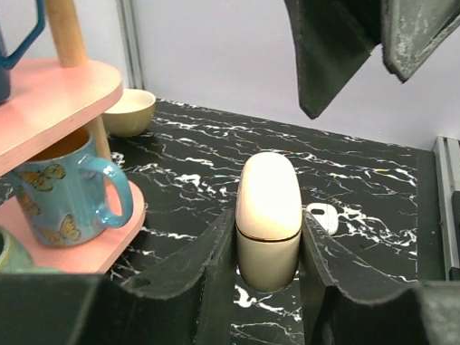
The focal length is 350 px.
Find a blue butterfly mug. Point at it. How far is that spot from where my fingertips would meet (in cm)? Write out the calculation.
Where the fingertips would meet: pixel (266, 221), depth ≈ 14.9 cm
Blue butterfly mug: pixel (59, 186), depth ≈ 34.4 cm
Ahead = object depth − fingertip depth = 34.4 − 14.9 = 19.5 cm
Right of the fingertips ≈ -20.6 cm
Down from the fingertips ≈ -0.9 cm
Straight-line distance = √(ahead² + right² + down²) = √(19.5² + (-20.6)² + (-0.9)²) = 28.4 cm
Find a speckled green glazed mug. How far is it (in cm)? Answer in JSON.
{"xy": [3, 255], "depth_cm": 26.7}
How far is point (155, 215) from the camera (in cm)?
48.7
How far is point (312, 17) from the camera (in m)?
0.211
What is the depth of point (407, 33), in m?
0.145
